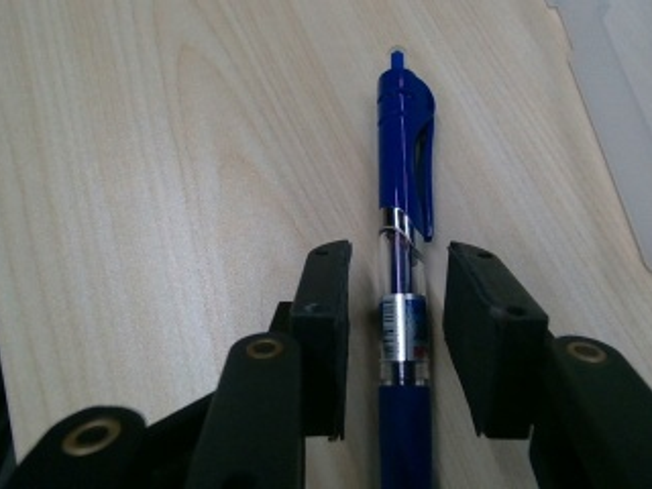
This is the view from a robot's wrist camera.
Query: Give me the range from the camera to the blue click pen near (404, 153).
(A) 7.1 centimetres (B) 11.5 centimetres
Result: (B) 11.5 centimetres
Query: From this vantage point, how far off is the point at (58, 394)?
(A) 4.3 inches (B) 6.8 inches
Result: (A) 4.3 inches
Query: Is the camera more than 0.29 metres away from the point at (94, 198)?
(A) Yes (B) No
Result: (B) No
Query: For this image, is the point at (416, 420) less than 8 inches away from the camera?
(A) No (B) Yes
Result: (B) Yes
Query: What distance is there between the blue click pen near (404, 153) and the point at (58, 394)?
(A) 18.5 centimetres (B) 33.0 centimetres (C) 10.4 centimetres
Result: (C) 10.4 centimetres
